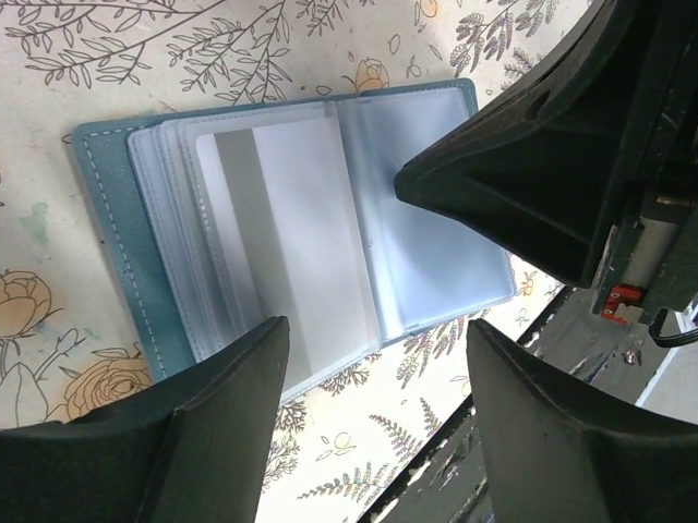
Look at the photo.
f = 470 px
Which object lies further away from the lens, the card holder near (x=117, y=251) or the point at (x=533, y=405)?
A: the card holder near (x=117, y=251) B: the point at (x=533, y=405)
A: the card holder near (x=117, y=251)
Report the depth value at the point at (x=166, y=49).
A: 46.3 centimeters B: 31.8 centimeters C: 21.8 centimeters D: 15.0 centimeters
D: 15.0 centimeters
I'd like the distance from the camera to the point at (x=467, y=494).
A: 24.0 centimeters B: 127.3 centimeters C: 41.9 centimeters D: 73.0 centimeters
A: 24.0 centimeters
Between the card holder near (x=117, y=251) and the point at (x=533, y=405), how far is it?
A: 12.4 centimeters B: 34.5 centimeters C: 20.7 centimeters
A: 12.4 centimeters
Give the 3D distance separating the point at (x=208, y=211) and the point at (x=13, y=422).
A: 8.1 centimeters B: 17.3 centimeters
A: 8.1 centimeters
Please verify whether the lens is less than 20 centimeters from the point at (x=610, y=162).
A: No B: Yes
B: Yes
